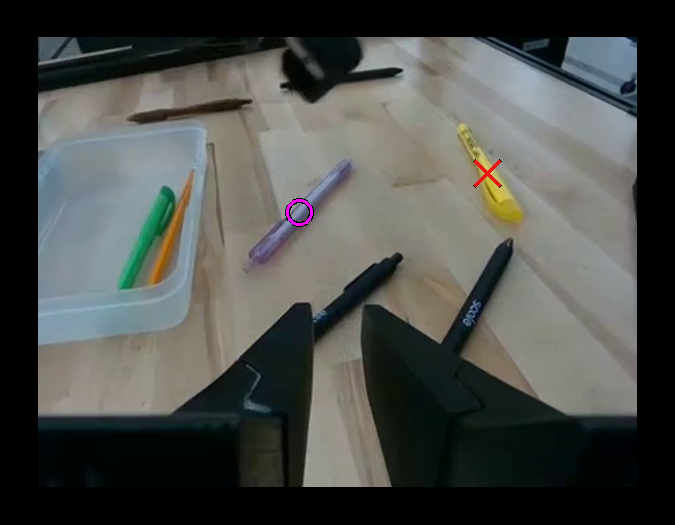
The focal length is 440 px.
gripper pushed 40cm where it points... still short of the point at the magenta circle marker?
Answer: No.
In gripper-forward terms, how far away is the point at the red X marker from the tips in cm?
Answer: Approximately 24.0cm.
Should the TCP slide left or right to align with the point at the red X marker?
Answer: Right.
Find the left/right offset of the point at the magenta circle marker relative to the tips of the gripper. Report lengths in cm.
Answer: 0.8cm left.
